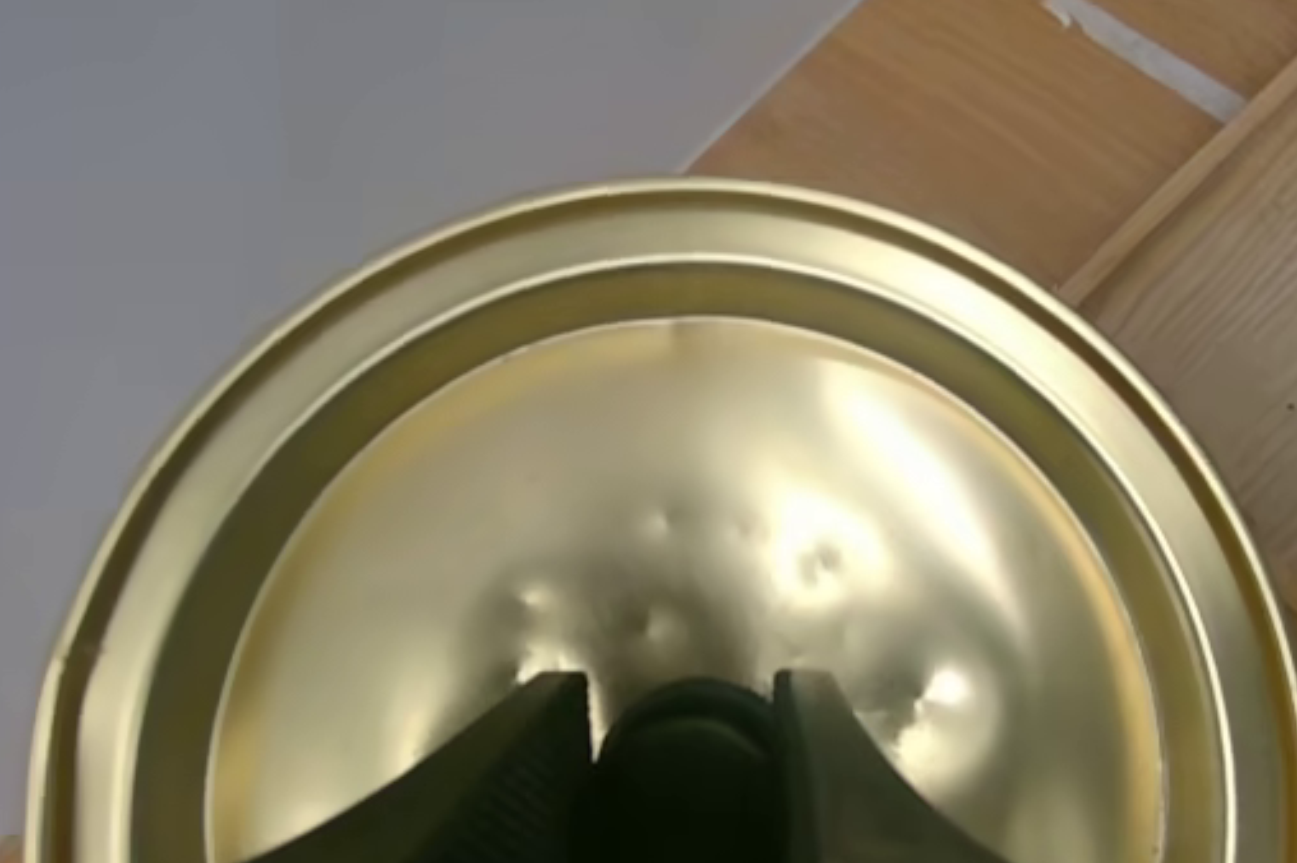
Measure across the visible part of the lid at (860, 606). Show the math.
Real size ≈ 15.9 cm
Edge pixels: (115, 527), (1290, 653)
Apparent size = √((1290 − 115)² + (653 − 527)²) = 1182 px
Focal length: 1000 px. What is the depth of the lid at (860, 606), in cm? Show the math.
Depth = focal length × real size / apparent size = 1000 × 15.9 / 1182 = 13.5 cm
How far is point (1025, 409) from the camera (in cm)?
14.4
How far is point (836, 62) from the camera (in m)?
0.387
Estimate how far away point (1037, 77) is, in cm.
36.6
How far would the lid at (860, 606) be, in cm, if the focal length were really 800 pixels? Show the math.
Depth = focal length × real size / apparent size = 800 × 15.9 / 1182 = 10.8 cm
